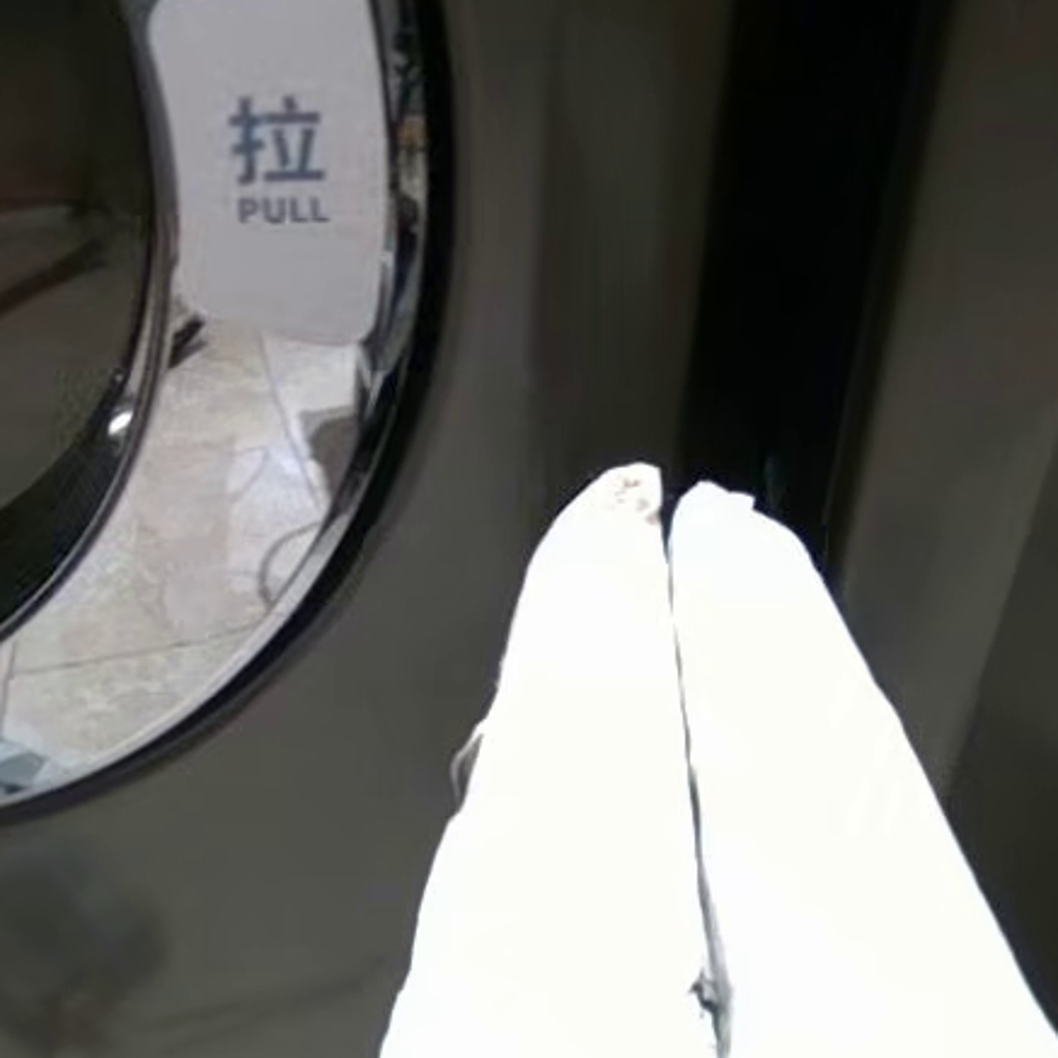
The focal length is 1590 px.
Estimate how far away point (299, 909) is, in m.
0.601
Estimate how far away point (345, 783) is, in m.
0.551
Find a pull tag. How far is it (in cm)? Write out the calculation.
Location: (277, 153)
Endpoints: (172, 166), (388, 143)
Size in pixels = sqrt((388 - 172)^2 + (166 - 143)^2) = 217 px
Real size ≈ 5.3 cm
Distance from the camera = focal length * real size / size in pixels = 1590 * 5.3 / 217 = 38.8 cm
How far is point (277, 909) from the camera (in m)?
0.601
